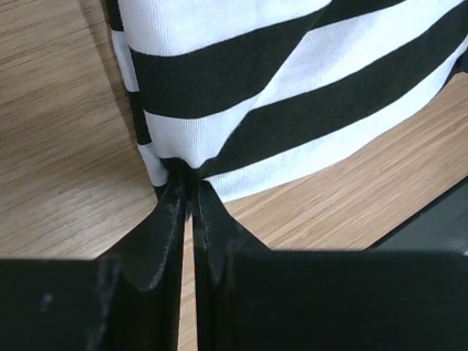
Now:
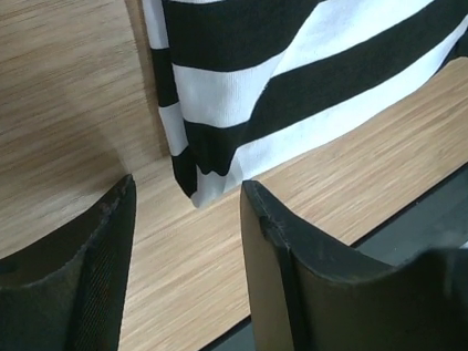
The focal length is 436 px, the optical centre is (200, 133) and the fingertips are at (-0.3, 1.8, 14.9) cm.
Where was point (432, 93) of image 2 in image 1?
[439, 108]
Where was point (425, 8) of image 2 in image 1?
[426, 31]
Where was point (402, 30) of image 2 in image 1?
[399, 56]
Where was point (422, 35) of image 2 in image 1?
[421, 59]
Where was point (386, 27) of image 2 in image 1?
[382, 54]
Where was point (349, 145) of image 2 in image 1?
[353, 164]
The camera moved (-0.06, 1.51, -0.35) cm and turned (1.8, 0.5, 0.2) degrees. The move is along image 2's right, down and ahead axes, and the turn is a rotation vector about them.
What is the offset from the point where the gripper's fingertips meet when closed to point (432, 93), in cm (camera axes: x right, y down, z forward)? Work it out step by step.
Same point in image 1: (439, 108)
Lens distortion: small
Without the rotation = (439, 108) rotated by (-1.8, -0.5, -0.2) degrees = (434, 121)
Shift in y = 121 - 93 = 28 px
Pixels from centre = 121 - 133 = -12 px
Depth = (focal length × move down - pixels from centre × move ahead) / shift = (436 × 1.51 - (-12) × (-0.35)) / 28 = (658.36 - 4.2) / 28 = 654.16 / 28 = 23.4 cm
Right of the camera ≈ 12.6 cm
Down from the camera ≈ -2.1 cm
Offset = (right, down, depth) - fingertips = (12.6, -2.1, 23.4) - (-0.3, 1.8, 14.9) = (12.9, -3.9, 8.5) cm
Between the fingers? no
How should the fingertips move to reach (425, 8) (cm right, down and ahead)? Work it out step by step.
Same point in image 1: (426, 31)
Lens distortion: small
Without the rotation = (426, 31) rotated by (-1.8, -0.5, -0.2) degrees = (419, 45)
Shift in y = 45 - 8 = 37 px
Pixels from centre = 45 - 133 = -88 px
Depth = (focal length × move down - pixels from centre × move ahead) / shift = (436 × 1.51 - (-88) × (-0.35)) / 37 = (658.36 - 30.8) / 37 = 627.56 / 37 = 17.0 cm
Right of the camera = (x - centre x) × depth / focal length = (425 - 200) × 17.0 / 436 = 8.8 cm
Down from the camera = (y - centre y) × depth / focal length = (8 - 133) × 17.0 / 436 = -4.9 cm
Offset = (right, down, depth) - fingertips = (8.8, -4.9, 17.0) - (-0.3, 1.8, 14.9) = (9.1, -6.7, 2.1) cm
Between the fingers? no
